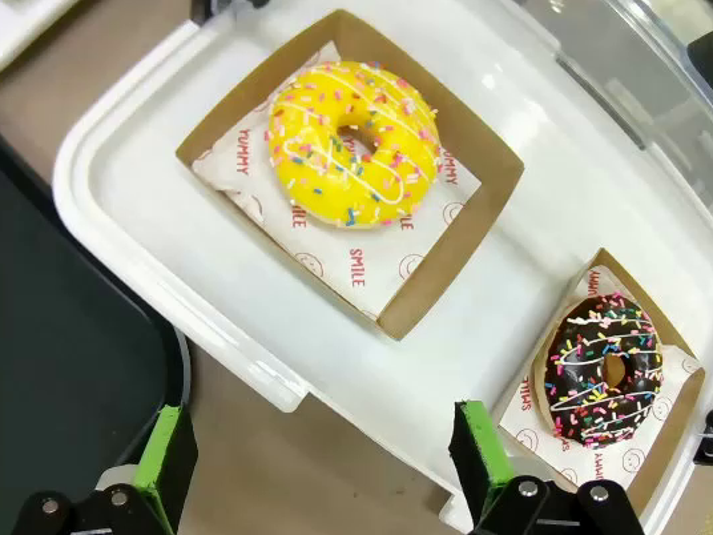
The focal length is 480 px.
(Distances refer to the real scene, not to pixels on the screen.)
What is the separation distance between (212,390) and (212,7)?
7.92 inches

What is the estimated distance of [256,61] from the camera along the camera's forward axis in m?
0.266

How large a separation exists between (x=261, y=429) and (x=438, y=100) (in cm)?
20.5

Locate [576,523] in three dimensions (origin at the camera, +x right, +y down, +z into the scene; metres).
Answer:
(0.046, 0.054, 0.084)

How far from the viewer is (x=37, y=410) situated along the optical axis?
209 mm

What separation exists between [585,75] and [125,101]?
303mm

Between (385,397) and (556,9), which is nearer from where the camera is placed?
(385,397)

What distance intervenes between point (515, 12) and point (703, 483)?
0.414m

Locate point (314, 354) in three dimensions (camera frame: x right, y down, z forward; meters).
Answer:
(-0.022, 0.045, 0.245)

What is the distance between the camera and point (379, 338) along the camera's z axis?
256 mm

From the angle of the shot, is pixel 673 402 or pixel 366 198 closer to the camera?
pixel 366 198

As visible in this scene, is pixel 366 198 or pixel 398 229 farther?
pixel 398 229

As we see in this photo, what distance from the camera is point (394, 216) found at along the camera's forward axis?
241 millimetres

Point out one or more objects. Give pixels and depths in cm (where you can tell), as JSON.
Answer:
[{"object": "black tray", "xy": [21, 334], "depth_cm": 21.3}, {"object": "yellow-iced ring donut", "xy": [354, 141]}]

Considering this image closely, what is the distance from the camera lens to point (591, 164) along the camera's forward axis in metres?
0.319

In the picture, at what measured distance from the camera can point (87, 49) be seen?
0.243 metres

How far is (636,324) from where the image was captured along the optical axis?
9.94 inches

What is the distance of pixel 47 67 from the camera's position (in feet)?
0.774
